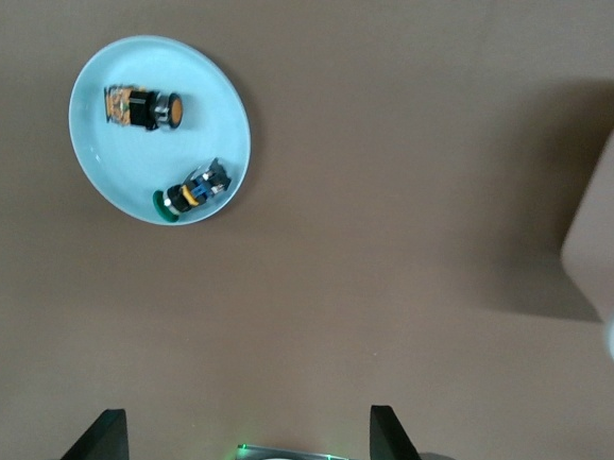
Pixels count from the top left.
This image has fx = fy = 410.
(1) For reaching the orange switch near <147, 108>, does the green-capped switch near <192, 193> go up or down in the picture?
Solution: up
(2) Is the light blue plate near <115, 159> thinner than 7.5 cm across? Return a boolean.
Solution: false
